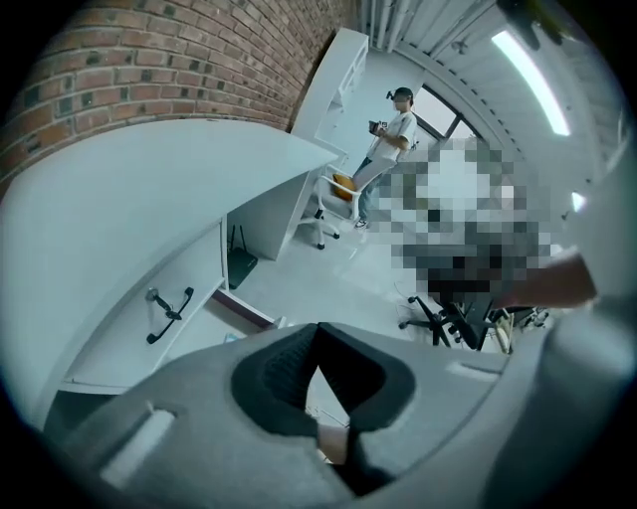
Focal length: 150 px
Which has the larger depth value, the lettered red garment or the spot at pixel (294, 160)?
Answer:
I'd need a view that shows the lettered red garment, and this one doesn't.
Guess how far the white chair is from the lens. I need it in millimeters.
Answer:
1071 millimeters
